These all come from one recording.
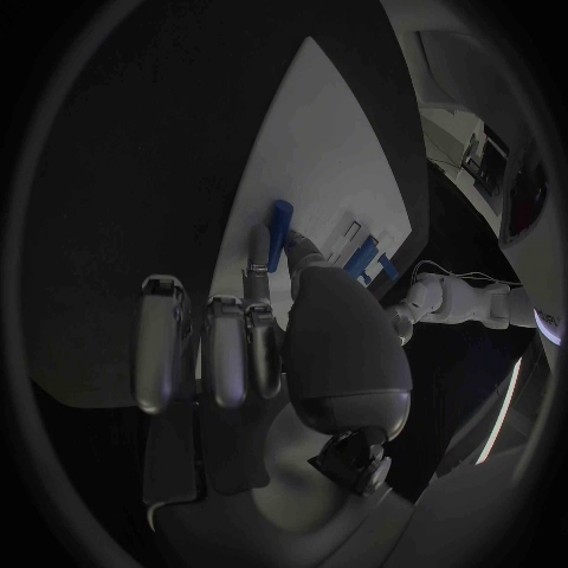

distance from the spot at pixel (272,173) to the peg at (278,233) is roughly 38 mm
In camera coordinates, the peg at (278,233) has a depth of 125 mm.
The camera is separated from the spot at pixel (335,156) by 111 mm.
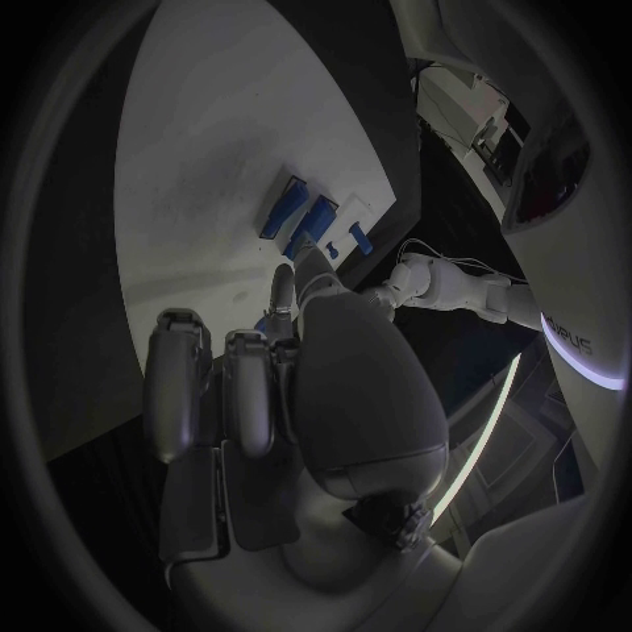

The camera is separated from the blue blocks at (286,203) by 136 mm.
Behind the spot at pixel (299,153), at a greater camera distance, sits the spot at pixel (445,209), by 780 mm.
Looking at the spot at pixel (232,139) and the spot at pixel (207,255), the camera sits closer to the spot at pixel (232,139).
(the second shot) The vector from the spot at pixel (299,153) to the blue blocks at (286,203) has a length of 37 mm.
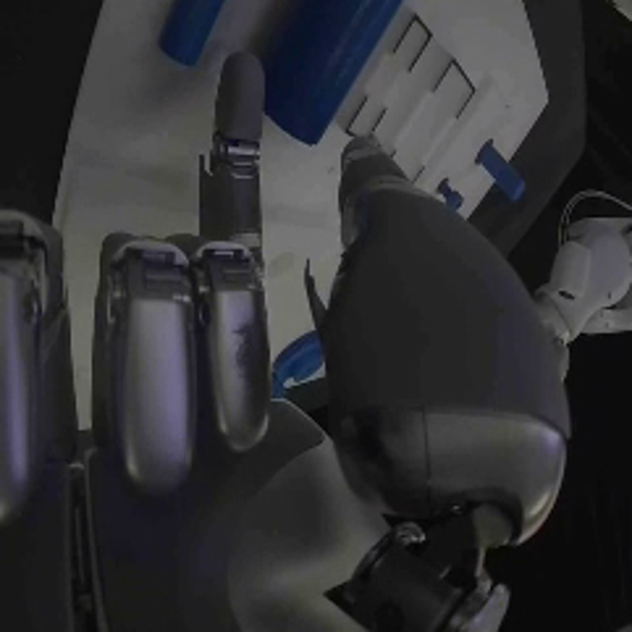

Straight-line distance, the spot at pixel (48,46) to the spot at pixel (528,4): 291 mm.
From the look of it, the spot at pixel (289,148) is 163 mm from the camera.
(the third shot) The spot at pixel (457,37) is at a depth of 171 mm.
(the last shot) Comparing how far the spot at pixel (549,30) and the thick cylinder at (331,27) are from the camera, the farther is the spot at pixel (549,30).
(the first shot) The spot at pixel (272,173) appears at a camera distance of 101 mm.
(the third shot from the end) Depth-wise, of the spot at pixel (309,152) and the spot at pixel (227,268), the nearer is the spot at pixel (309,152).
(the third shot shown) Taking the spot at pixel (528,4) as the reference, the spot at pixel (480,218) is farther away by 226 mm.
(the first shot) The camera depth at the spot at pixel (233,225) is 115 mm.
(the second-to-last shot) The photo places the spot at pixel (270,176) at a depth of 126 mm.
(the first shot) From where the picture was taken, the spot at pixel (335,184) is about 129 mm away.
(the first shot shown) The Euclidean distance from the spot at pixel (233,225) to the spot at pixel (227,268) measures 36 mm.
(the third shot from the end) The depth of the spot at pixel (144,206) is 76 mm.
